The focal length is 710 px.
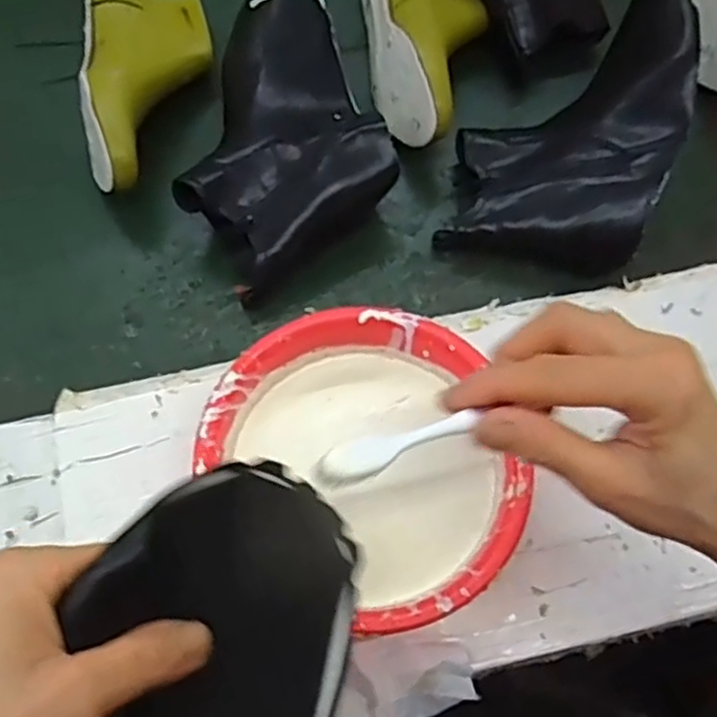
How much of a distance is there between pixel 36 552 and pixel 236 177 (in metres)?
0.37

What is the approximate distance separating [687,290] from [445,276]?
0.605 ft

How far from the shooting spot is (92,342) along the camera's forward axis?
559 mm

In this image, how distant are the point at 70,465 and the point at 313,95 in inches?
14.27

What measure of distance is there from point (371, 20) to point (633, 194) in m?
0.30

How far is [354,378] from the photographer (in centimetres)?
46.5

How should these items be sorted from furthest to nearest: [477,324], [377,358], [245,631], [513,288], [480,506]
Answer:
[513,288], [477,324], [377,358], [480,506], [245,631]

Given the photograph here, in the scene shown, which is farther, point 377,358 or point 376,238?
point 376,238

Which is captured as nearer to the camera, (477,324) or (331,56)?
(477,324)

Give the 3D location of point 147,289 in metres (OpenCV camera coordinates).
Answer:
(-0.173, -0.056, 0.583)

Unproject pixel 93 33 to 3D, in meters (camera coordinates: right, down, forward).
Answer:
(-0.233, -0.284, 0.643)

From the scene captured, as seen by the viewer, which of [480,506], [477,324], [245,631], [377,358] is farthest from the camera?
[477,324]

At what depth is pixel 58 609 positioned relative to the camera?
257 mm

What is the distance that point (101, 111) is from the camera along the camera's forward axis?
1.847ft

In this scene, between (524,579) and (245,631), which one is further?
(524,579)

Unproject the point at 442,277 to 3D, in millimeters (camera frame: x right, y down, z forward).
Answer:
(69, -66, 594)

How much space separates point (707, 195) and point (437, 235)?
0.24 metres

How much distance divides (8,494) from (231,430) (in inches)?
6.43

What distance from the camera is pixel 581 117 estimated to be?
24.21 inches

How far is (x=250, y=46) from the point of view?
0.64 m

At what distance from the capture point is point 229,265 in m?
0.59

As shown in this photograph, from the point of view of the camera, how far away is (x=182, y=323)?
56.9cm

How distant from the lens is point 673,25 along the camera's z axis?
569 mm
